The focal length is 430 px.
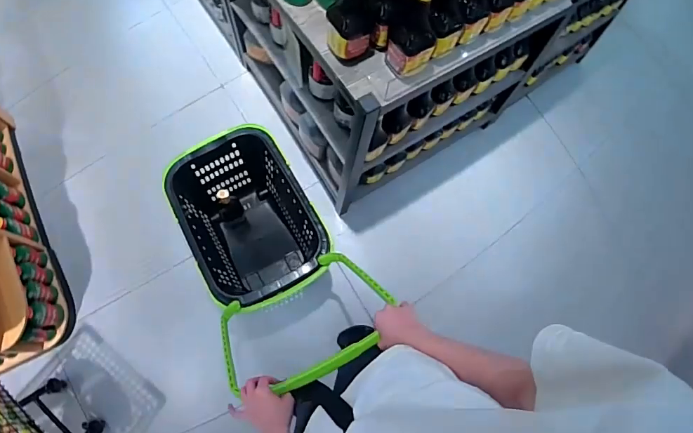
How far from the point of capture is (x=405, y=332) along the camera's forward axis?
0.721m

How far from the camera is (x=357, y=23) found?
2.612ft

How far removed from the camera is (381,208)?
1676 mm

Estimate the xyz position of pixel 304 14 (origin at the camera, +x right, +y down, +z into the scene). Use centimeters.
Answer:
(-8.0, -47.1, 92.7)

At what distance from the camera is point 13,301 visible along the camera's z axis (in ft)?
3.741

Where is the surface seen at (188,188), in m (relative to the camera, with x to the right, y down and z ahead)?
(-0.521, -0.091, 1.358)

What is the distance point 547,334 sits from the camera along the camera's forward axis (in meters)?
0.348

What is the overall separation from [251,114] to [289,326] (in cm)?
90.6

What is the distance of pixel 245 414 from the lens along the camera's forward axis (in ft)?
2.181

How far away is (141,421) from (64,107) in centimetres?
165.3

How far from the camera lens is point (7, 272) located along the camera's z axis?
1149 millimetres

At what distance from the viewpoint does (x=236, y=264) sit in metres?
1.560

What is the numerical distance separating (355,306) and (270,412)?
98.2cm

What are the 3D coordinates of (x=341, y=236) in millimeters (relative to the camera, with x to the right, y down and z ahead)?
(-21, 81, 1728)

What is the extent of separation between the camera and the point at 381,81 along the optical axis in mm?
882

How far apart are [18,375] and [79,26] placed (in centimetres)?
198.1
